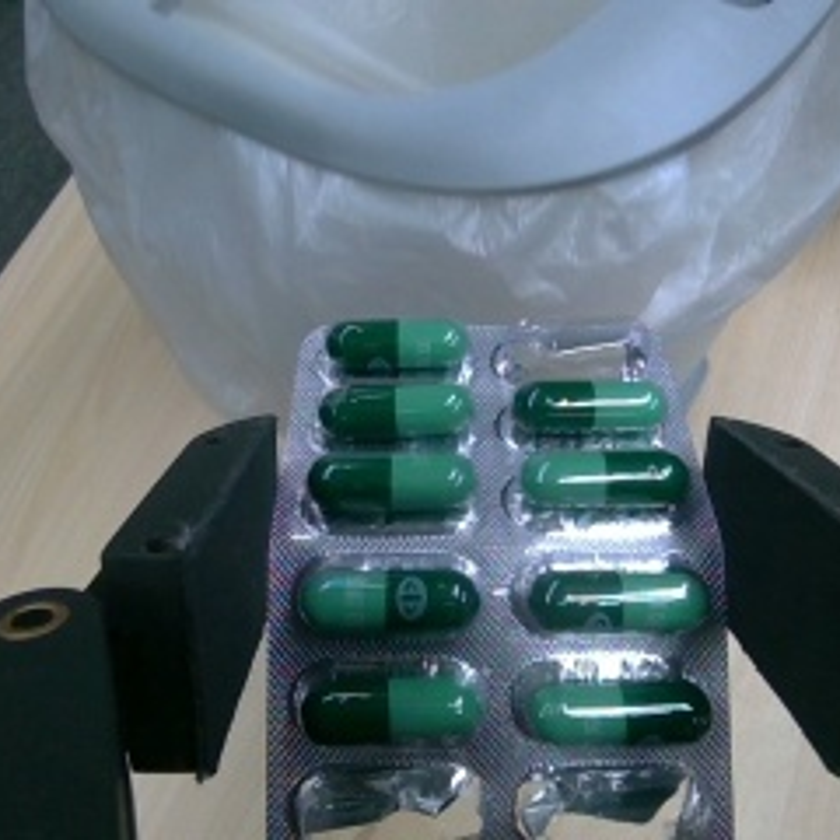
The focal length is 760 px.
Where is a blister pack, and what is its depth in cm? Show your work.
Position in the image: (498, 593)
Endpoints: (271, 579), (722, 579)
Size in the image = 722 - 271 = 451 px
True size ≈ 5.1 cm
Distance from the camera = focal length · true size / size in the image = 760 · 5.1 / 451 = 8.6 cm
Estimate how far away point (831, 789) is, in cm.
31.4
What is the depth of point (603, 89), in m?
0.15
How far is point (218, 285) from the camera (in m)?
0.19
